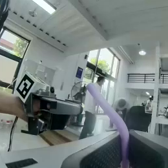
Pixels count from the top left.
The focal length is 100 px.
- From the camera, how far is point (90, 27)? Answer in a sentence.
- Measured from the camera, point (90, 27) is 7.8 feet away.
- What's the length of the vector from point (144, 58) to point (91, 58)? Answer in a sentence.
- The vector from point (144, 58) to point (91, 58) has a length of 11.4 feet.
- Is point (66, 70) farther from the camera than point (144, 58)? (Y/N)
- N
- I'd like to know the distance between point (115, 33) and point (90, 60). Answer in a sentence.
- Going straight from point (115, 33) to point (90, 60) covers 8.5 feet.
- Could you tell me how far apart point (135, 92) and point (66, 70) really are? Answer in a sentence.
- The Euclidean distance from point (135, 92) to point (66, 70) measures 14.1 feet.
- Is point (135, 92) more distant from the camera than 8 feet? (Y/N)
- Y
- Which lies at the greater depth: point (91, 58) or point (115, 33)? Answer in a sentence.
- When point (91, 58) and point (115, 33) are compared by camera distance, the farther is point (91, 58).
